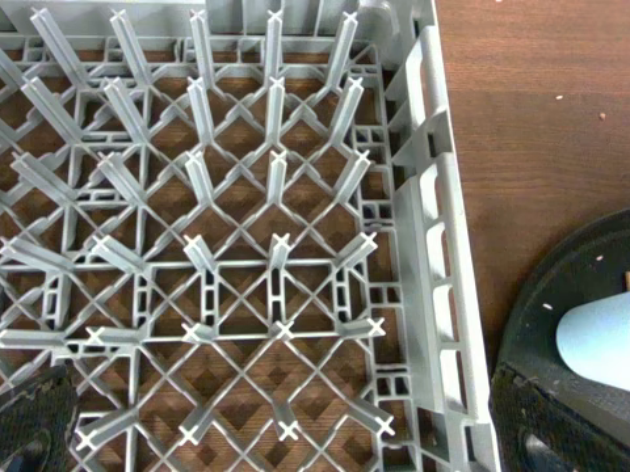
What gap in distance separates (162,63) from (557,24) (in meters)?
0.393

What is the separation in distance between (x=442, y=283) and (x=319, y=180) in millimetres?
132

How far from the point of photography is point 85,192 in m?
0.321

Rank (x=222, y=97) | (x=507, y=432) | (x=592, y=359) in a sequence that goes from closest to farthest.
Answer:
(x=507, y=432) → (x=592, y=359) → (x=222, y=97)

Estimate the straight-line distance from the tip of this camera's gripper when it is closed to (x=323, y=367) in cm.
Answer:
23.5

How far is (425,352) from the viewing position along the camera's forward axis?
297mm

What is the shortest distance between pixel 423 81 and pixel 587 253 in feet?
0.684

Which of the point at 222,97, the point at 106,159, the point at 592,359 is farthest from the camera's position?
the point at 222,97

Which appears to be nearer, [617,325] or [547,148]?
[617,325]

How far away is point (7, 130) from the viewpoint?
12.38 inches

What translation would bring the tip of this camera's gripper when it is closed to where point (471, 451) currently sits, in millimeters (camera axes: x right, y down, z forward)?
(99, 93, 159)

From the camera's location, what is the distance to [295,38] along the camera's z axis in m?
0.379

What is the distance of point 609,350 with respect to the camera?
0.293 meters

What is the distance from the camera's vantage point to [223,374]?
31.1 cm

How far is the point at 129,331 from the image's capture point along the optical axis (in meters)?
0.282

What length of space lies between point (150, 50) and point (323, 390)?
0.324 m

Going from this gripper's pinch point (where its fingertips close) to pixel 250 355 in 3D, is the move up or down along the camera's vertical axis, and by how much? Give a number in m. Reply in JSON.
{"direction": "down", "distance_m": 0.056}

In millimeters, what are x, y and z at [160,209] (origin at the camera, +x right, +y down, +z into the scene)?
(-124, -21, 334)

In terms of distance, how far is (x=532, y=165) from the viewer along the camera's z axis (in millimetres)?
399

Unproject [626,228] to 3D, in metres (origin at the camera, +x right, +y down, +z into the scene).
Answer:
(0.270, -0.006, 0.385)

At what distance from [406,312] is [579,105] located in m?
0.277

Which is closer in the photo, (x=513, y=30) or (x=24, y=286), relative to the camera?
(x=24, y=286)

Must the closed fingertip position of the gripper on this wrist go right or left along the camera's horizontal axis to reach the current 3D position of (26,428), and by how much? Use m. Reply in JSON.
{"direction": "left", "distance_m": 0.045}

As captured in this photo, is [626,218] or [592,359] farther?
[626,218]

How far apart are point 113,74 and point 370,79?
223 mm

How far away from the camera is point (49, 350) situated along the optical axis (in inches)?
11.38

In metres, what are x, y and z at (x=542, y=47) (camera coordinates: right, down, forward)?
(0.226, -0.187, 0.436)
